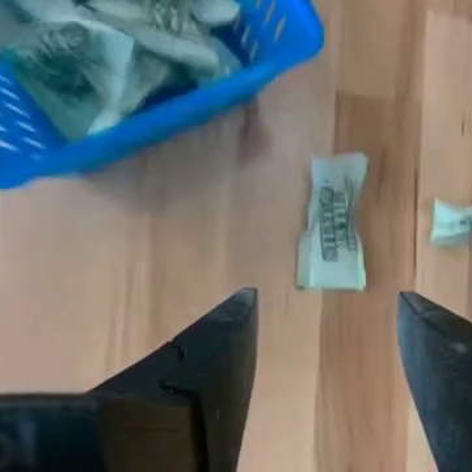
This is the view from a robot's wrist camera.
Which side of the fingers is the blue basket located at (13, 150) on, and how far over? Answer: Should be 9.9 centimetres left.
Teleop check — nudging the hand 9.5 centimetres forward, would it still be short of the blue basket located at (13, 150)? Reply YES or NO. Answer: NO.
